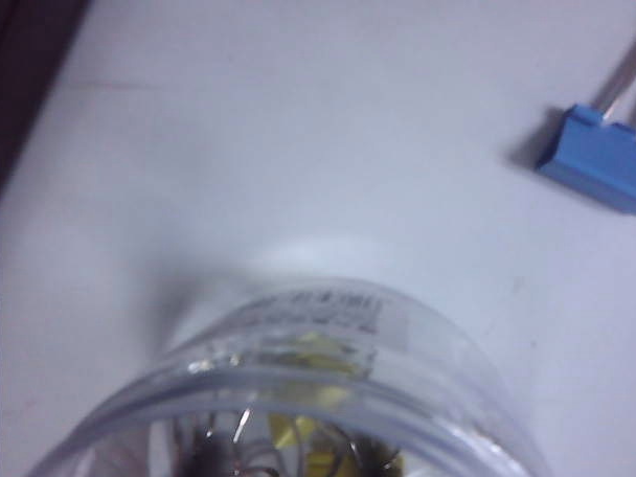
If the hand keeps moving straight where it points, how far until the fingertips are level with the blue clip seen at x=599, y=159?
0.035 m.

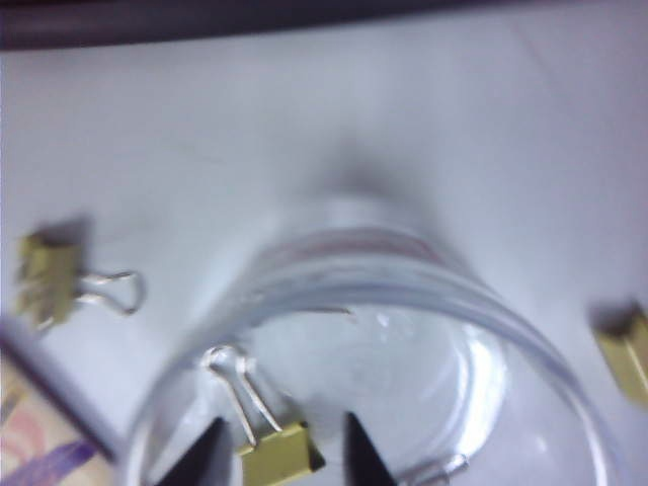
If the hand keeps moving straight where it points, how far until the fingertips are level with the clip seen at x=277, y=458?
0.033 m.

